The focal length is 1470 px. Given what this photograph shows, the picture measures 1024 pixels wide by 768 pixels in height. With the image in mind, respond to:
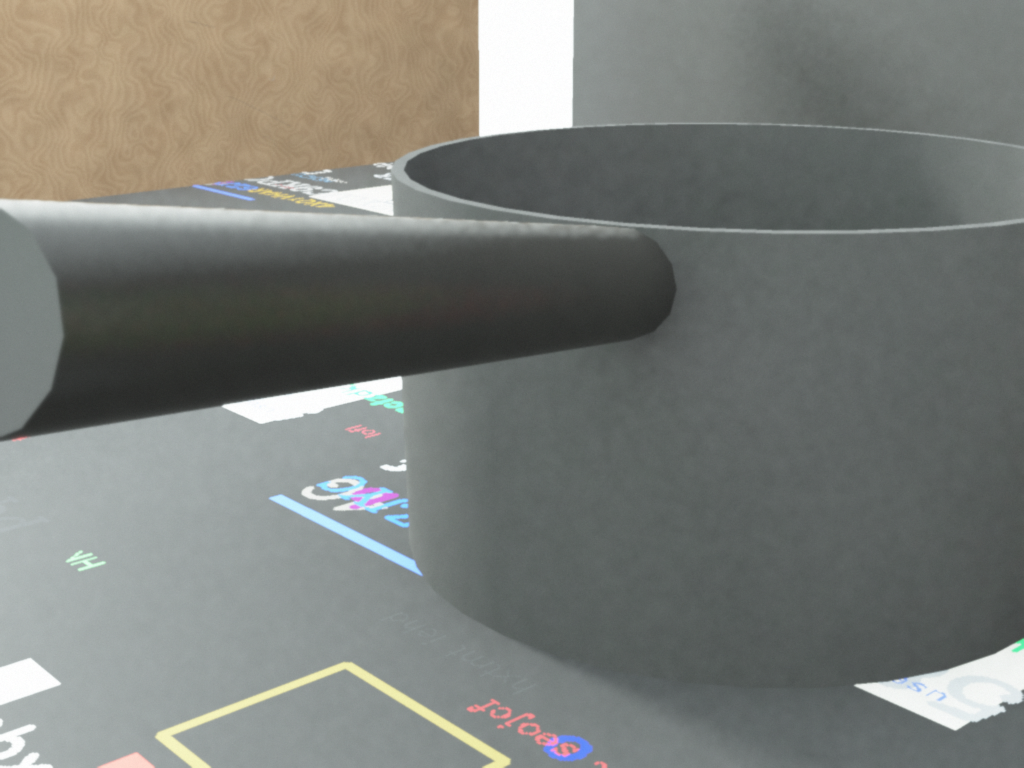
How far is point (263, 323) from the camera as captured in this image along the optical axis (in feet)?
0.500

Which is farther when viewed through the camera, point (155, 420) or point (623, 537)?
point (155, 420)

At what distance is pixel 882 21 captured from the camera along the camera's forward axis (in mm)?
913

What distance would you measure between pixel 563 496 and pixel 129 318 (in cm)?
17.8

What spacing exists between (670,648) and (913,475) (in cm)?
6.0

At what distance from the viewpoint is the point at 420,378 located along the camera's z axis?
33.4cm

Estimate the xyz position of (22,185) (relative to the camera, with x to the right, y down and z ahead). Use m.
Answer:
(-0.279, -0.113, 0.838)

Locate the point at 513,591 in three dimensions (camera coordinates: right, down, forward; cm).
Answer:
(0.0, 4.5, 31.8)

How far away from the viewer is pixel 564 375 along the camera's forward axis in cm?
29.4

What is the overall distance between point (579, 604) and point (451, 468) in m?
0.043

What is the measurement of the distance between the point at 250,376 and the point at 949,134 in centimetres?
80.8

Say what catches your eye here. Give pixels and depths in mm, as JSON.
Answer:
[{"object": "pot", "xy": [648, 465], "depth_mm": 292}]

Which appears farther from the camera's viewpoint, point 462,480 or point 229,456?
point 229,456

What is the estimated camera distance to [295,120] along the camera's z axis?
949 millimetres

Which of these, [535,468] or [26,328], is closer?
[26,328]

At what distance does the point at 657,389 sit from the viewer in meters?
0.286

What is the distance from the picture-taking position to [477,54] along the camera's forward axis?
1.036 metres

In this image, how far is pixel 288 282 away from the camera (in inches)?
6.18
